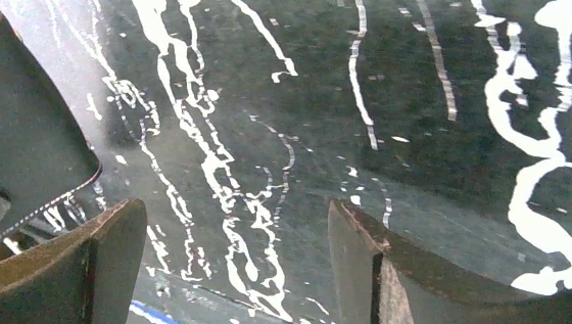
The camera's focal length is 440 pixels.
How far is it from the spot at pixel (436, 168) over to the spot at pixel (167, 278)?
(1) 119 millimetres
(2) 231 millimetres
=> (2) 231 millimetres
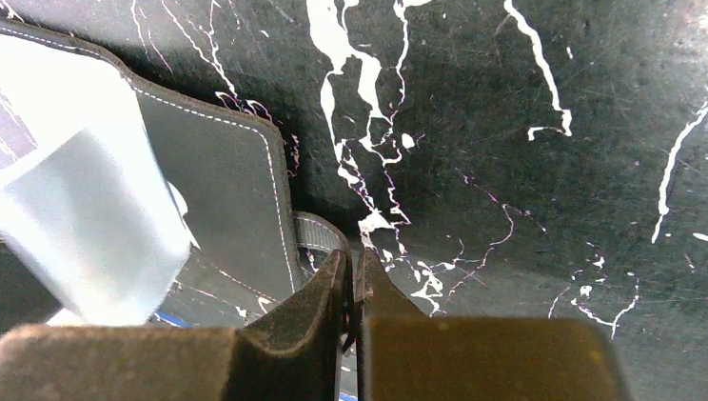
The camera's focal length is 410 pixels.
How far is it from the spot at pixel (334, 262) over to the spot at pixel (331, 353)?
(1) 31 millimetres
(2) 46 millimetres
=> (1) 31 millimetres
